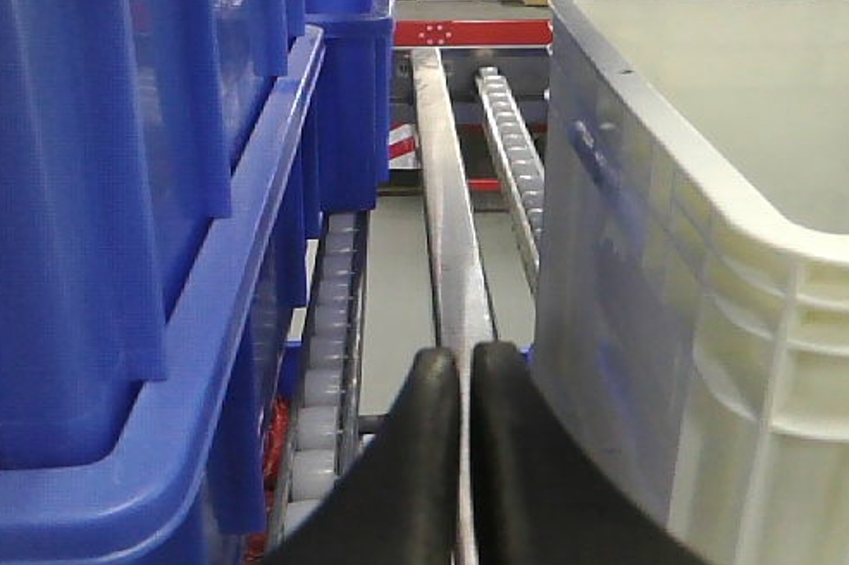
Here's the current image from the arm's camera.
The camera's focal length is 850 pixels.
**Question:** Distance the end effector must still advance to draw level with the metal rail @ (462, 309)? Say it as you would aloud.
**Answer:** Fifteen inches.

